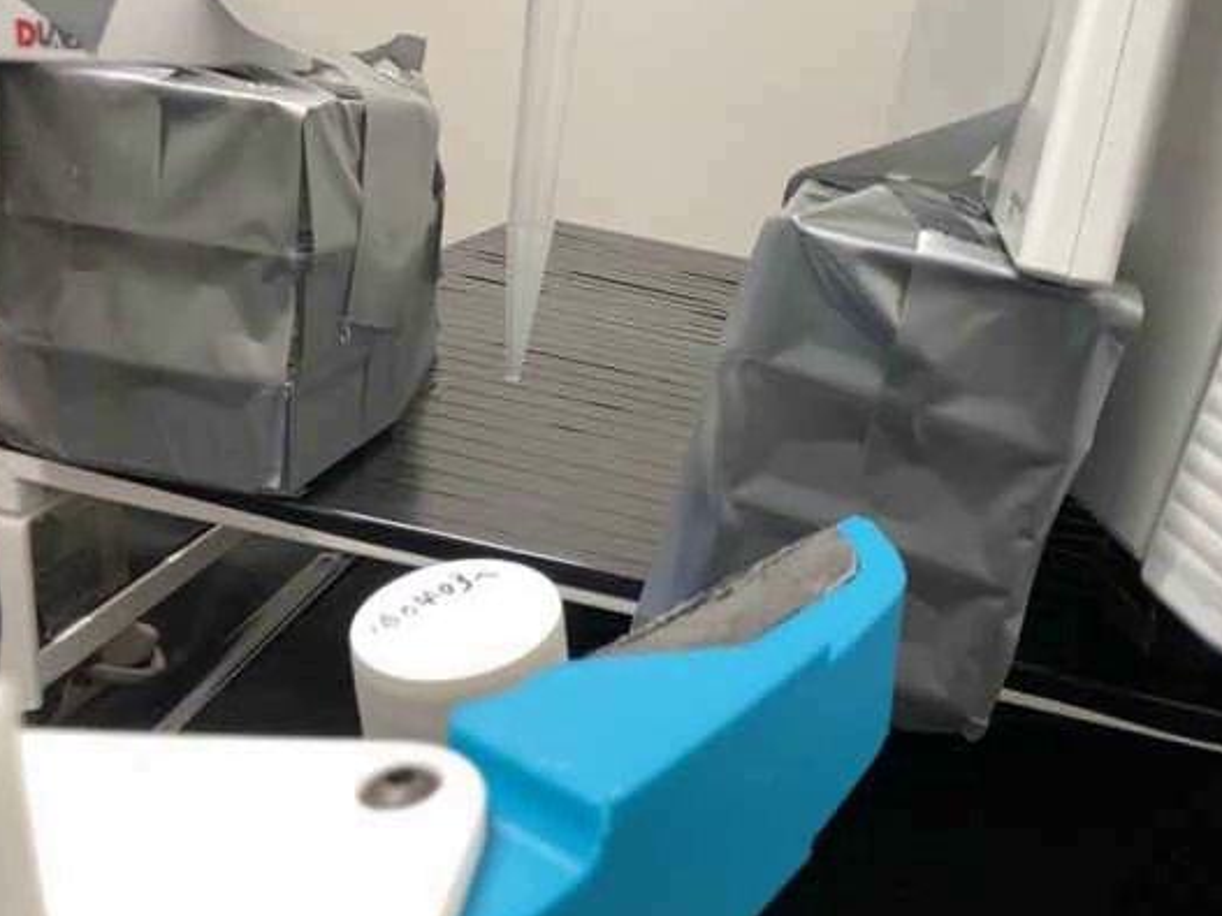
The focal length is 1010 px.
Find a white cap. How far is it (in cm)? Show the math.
Pixel: (444, 634)
Opposite edges: (354, 668), (565, 633)
Size in pixels = √((565 - 354)² + (668 - 633)²) = 214 px
Real size ≈ 3.7 cm
Distance = focal length · real size / size in pixels = 1010 · 3.7 / 214 = 17.5 cm
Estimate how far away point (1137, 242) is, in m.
0.28
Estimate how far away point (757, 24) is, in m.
0.70
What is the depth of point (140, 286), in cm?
27.7
